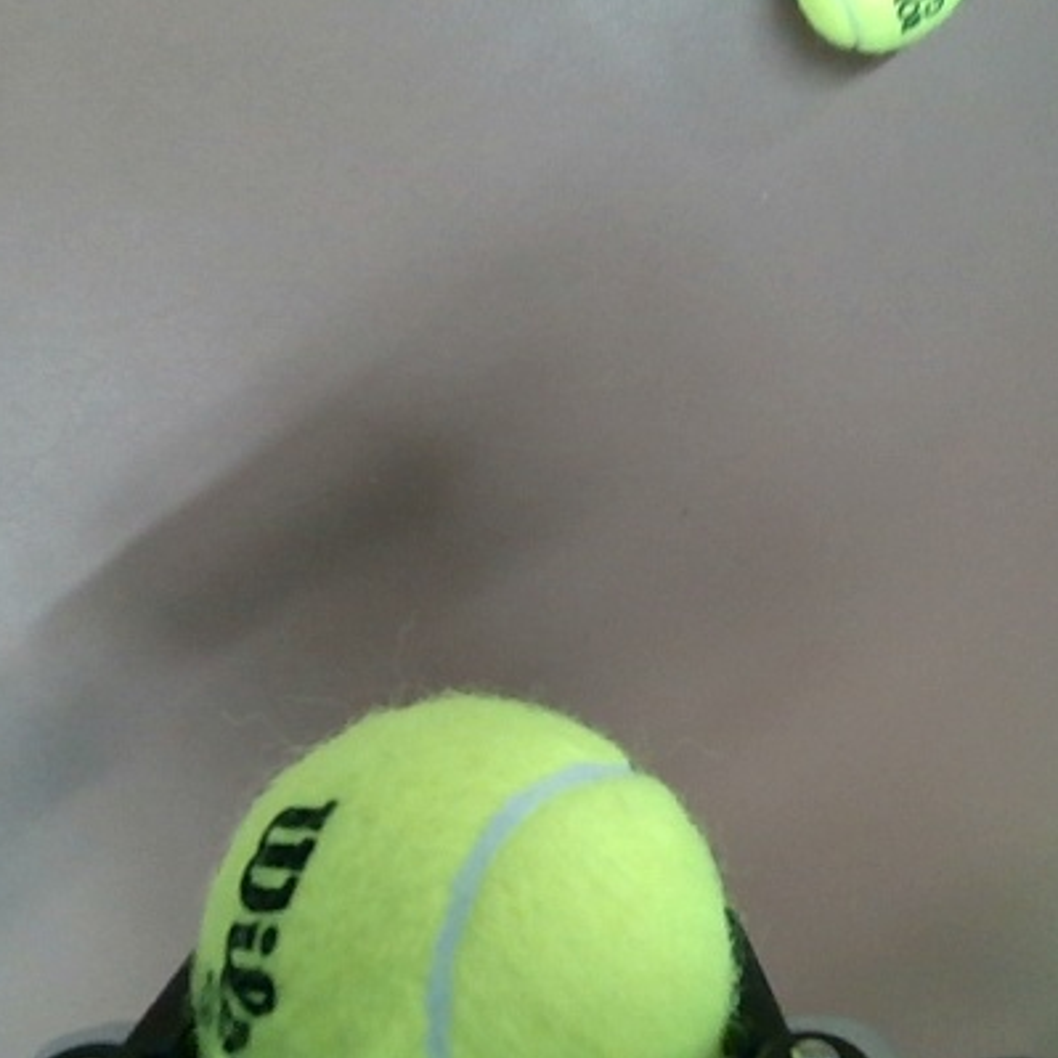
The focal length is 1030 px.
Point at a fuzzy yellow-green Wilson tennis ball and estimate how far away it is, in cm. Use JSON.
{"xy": [465, 974], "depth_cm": 11.3}
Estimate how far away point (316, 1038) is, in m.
0.111
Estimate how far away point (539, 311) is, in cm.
48.2
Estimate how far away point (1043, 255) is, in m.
0.463
